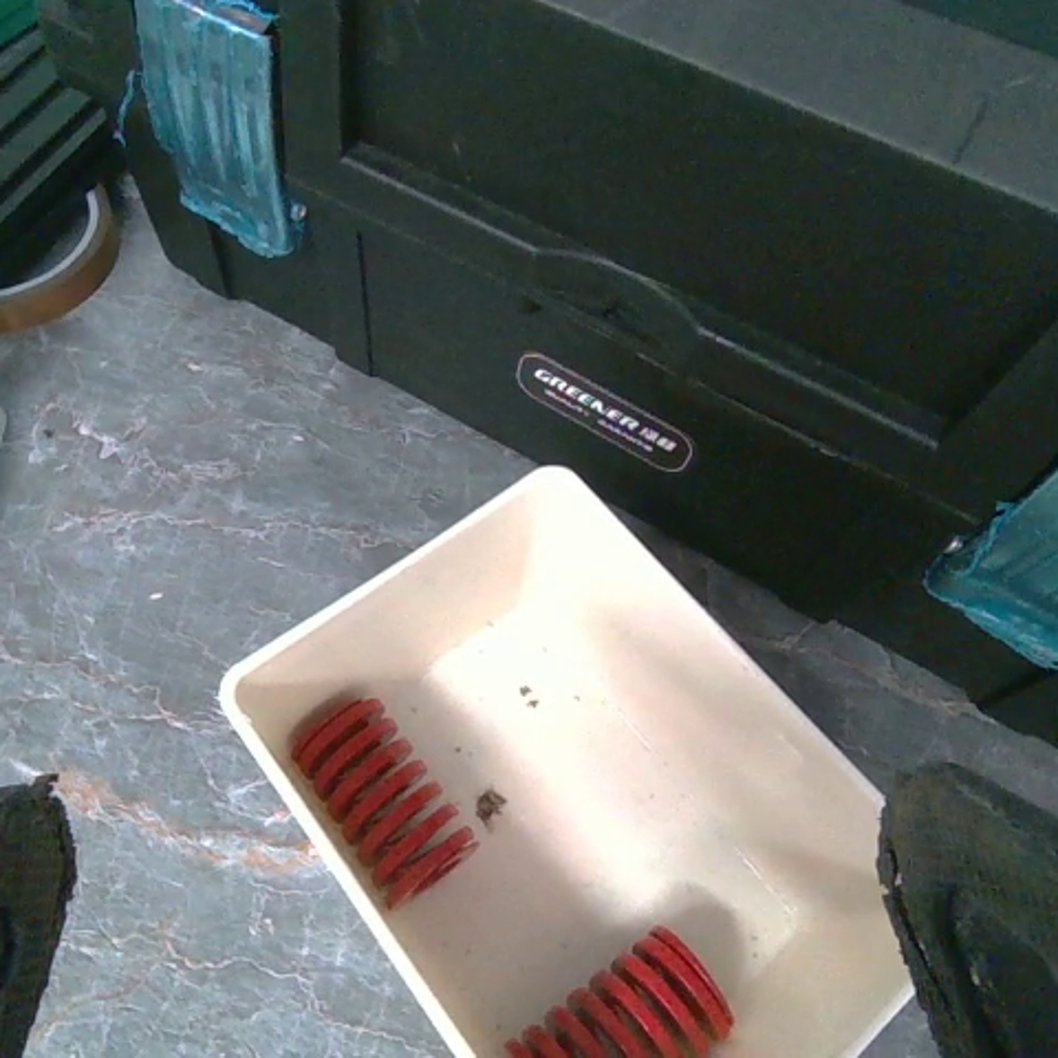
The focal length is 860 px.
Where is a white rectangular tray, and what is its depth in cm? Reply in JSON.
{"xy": [627, 706], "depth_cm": 26.6}
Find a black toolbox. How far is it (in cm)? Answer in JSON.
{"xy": [737, 265], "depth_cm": 19.3}
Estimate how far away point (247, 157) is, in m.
0.24
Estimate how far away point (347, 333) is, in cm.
30.7
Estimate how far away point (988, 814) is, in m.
0.07
